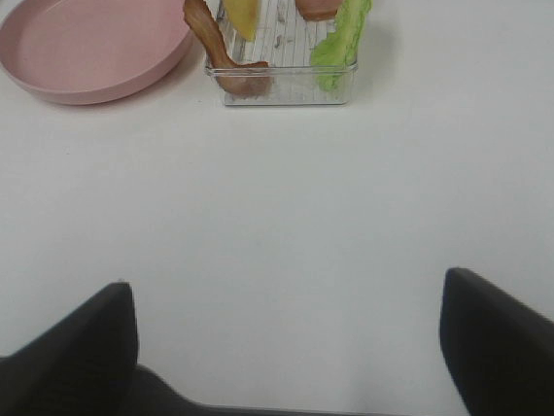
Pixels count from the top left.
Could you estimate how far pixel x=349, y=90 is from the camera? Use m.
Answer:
0.420
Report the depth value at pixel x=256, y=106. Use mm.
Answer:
442
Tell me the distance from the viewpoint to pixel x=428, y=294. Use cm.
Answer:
33.4
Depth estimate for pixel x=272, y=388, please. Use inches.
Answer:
12.3
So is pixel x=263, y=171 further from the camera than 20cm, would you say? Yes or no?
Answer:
yes
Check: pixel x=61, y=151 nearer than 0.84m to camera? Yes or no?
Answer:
yes
